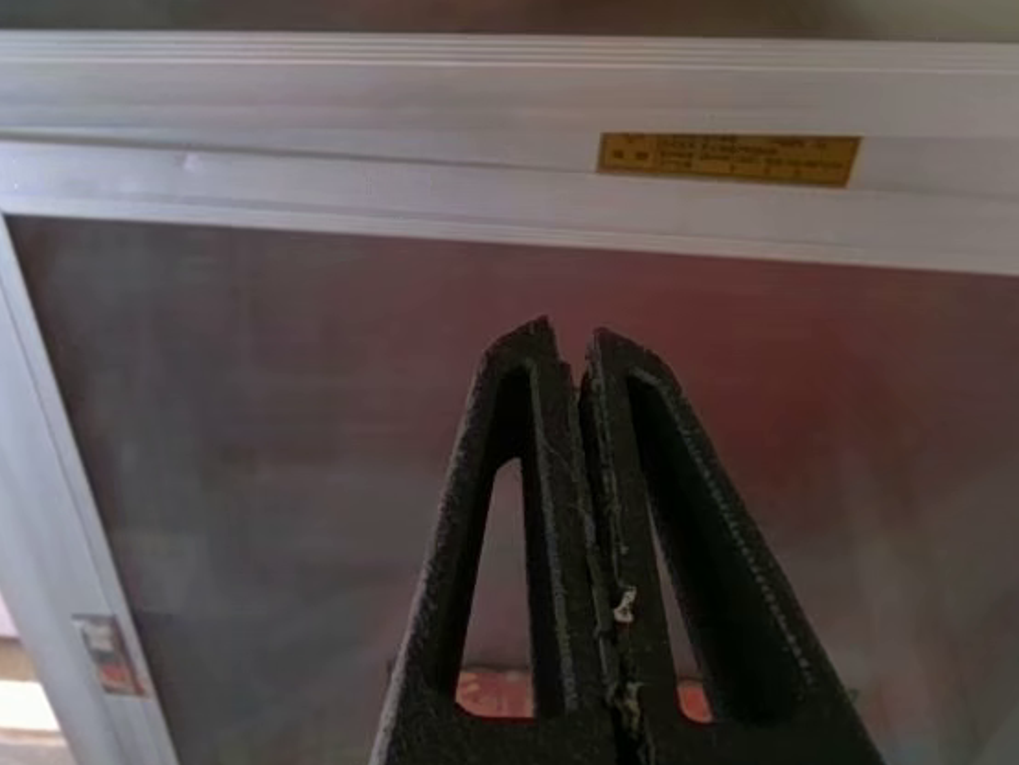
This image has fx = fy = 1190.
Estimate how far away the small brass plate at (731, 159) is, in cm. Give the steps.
Actual size ≈ 8.8 cm
Edges: (598, 157), (854, 162)
Size in pixels = √((854 - 598)² + (162 - 157)²) = 256 px
Distance = focal length × actual size / size in pixels = 1190 × 8.8 / 256 = 40.9 cm
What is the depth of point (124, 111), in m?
0.41
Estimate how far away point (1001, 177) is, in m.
0.41
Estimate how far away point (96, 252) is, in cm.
46.7
